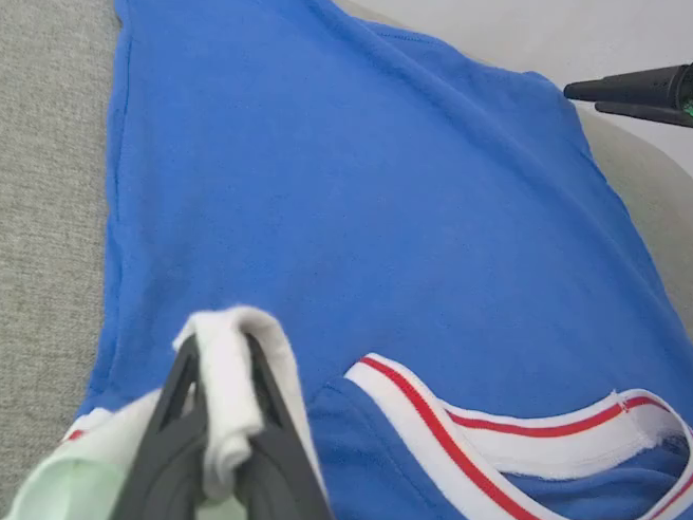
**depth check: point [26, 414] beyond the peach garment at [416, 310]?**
No peach garment in view, so I can't say.

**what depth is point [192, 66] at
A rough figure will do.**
23 cm

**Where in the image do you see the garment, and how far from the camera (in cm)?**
[358, 182], 25 cm

